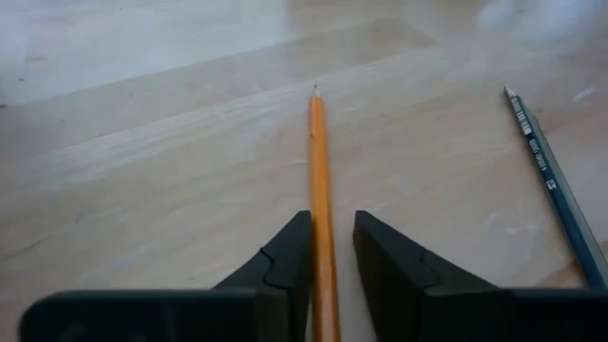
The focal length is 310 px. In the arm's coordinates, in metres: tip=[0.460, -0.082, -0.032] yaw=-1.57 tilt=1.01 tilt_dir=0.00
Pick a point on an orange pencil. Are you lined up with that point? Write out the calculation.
Orange pencil: pixel (326, 304)
Where the gripper would land if it went straight down: (334, 227)
Gap right in the picture: about -0.005 m
Gap up in the picture: about -0.028 m
Picture right, in the arm's axes = (cos(yaw), sin(yaw)) = (cos(-1.57), sin(-1.57)) = (0.001, -1.000)
Picture up, in the arm's axes = (-sin(yaw), cos(yaw)) = (1.000, 0.001)
Move = gap right * picture right + gap up * picture up = -0.005 * (0.001, -1.000) + (-0.028) * (1.000, 0.001) = (-0.028, 0.005) m
Target = tip + move = (0.460, -0.082) + (-0.028, 0.005) = (0.432, -0.077) m
Length of the move = sqrt((-0.028)^2 + 0.005^2) = 0.028 m
Lined up (within 0.02 m)? 0.028 >= 0.02, so no
